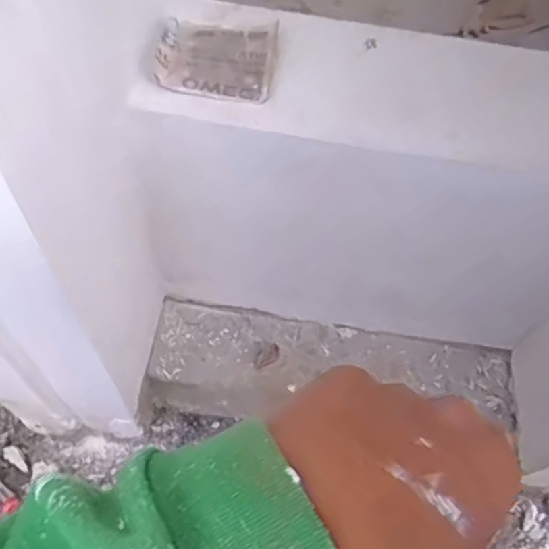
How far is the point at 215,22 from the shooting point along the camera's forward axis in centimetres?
61.2

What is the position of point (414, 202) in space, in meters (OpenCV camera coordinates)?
(0.167, -0.086, 0.645)

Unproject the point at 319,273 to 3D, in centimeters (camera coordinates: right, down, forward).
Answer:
(6.8, -0.2, 80.6)

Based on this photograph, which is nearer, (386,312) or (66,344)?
(66,344)

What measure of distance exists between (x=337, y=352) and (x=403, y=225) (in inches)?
10.05

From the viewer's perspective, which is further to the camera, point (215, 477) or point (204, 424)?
point (204, 424)

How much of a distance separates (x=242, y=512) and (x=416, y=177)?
52.6 cm

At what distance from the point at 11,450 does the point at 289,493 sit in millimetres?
969

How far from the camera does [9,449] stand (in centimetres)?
94.3

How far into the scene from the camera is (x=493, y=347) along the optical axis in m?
0.845

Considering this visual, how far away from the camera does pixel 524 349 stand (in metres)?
0.814

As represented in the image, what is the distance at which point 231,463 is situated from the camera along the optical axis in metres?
0.135

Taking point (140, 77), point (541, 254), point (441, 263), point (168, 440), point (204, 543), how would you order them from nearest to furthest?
point (204, 543)
point (140, 77)
point (541, 254)
point (441, 263)
point (168, 440)

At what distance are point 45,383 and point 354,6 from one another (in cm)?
104.8

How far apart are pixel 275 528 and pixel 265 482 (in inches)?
0.41

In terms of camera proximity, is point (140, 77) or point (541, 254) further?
point (541, 254)

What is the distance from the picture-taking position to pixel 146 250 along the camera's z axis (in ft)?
2.330

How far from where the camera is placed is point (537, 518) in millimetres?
817

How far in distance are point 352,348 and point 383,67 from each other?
0.433 meters

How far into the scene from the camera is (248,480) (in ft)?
0.428

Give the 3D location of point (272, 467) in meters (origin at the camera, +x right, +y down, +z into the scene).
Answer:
(0.000, 0.047, 0.132)

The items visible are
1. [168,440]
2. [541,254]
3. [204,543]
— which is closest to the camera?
[204,543]

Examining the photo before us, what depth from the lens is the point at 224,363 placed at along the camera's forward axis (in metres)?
0.826
